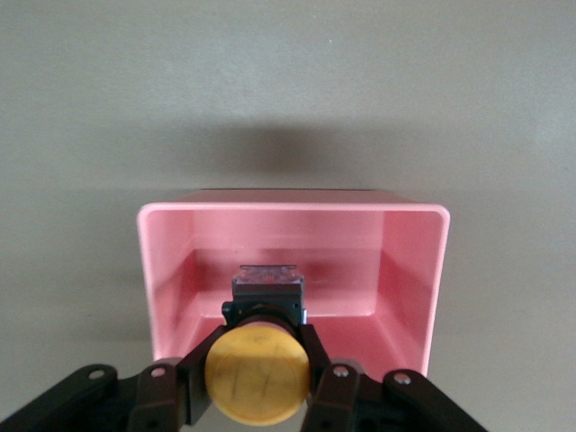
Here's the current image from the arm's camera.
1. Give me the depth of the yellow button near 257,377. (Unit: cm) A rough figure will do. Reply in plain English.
The yellow button near 257,377 sits about 12 centimetres away.
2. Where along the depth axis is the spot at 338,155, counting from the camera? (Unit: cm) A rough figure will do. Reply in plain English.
The spot at 338,155 sits about 23 centimetres away.
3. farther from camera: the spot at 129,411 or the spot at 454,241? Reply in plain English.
The spot at 454,241 is further.
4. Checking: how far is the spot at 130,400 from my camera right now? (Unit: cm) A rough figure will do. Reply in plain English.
Maybe 10 centimetres.
